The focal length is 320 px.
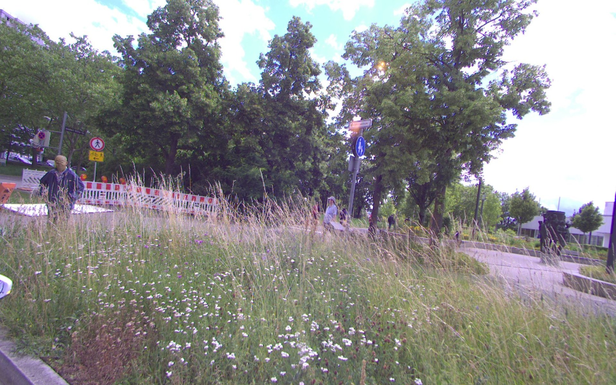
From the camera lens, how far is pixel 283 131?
18.1 meters

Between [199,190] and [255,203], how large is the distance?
3288mm

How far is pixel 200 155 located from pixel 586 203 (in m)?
37.1

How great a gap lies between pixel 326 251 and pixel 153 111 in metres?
14.3

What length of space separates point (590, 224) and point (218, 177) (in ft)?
116

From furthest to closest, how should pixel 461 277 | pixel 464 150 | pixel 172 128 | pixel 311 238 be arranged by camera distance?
1. pixel 172 128
2. pixel 464 150
3. pixel 311 238
4. pixel 461 277

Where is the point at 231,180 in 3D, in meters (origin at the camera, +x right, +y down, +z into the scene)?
(-4.74, -1.19, 19.21)

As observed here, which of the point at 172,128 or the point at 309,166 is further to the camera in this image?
the point at 309,166

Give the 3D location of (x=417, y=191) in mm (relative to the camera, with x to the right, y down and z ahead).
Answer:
(9437, -846, 27678)

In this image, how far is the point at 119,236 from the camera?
790 cm

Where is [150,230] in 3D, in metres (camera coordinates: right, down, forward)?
(-2.61, 0.47, 5.21)

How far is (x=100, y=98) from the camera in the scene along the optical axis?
15876mm

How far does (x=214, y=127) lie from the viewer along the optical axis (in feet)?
56.5

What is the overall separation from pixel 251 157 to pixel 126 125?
6285mm

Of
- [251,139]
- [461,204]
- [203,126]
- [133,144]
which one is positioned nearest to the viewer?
[251,139]

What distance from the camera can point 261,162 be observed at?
20403 millimetres

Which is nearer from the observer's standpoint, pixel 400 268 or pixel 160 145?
pixel 400 268

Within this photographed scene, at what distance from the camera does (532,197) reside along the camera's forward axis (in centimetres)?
3148

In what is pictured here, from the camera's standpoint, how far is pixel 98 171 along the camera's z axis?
60.6ft

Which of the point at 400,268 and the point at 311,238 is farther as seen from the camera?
the point at 400,268

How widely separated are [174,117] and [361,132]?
1130 cm

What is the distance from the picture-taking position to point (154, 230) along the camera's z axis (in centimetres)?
485

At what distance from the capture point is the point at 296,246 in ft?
17.6
